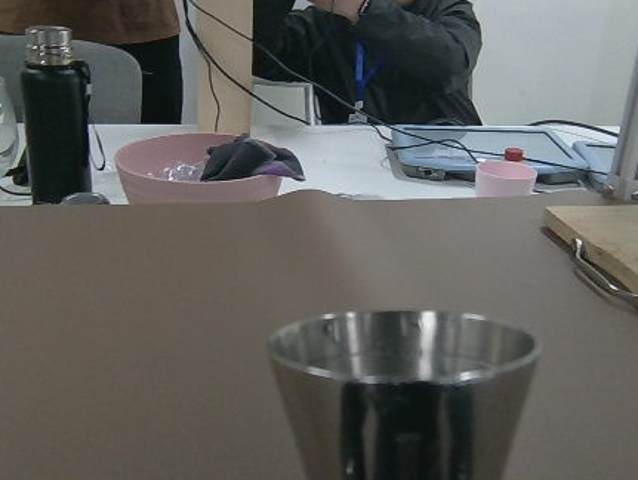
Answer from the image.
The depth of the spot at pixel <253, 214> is 627 millimetres.
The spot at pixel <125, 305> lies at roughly 470 millimetres from the camera.
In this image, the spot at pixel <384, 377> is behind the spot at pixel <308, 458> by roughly 32 millimetres.
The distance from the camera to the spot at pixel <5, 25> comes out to 1481 millimetres.
